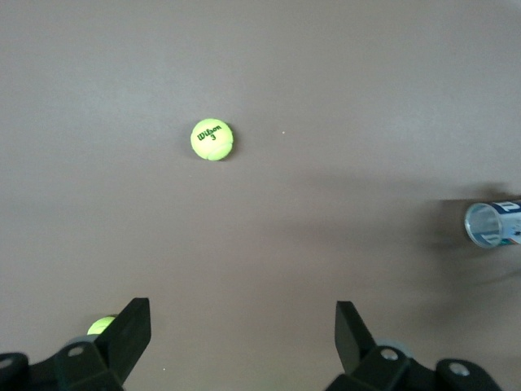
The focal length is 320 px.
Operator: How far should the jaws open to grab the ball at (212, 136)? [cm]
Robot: 6.8
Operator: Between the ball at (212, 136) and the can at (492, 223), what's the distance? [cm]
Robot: 49.8
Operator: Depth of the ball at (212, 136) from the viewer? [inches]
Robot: 19.7
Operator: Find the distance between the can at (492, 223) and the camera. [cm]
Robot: 54.0
